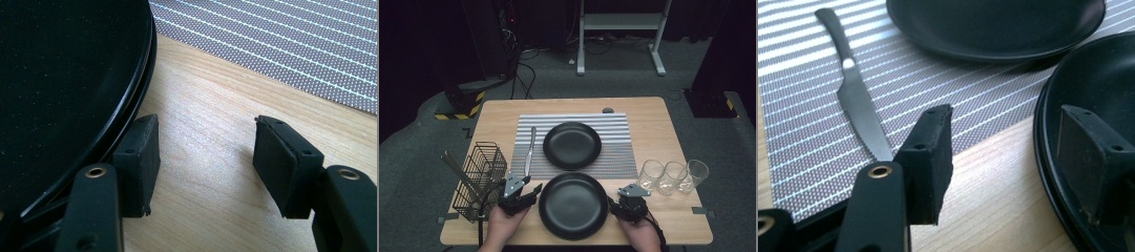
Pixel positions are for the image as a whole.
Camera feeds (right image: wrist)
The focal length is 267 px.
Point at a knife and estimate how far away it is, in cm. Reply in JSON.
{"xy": [859, 100], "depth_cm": 19.8}
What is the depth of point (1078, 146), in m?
0.086
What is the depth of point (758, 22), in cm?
27.1
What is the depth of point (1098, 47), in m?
0.194
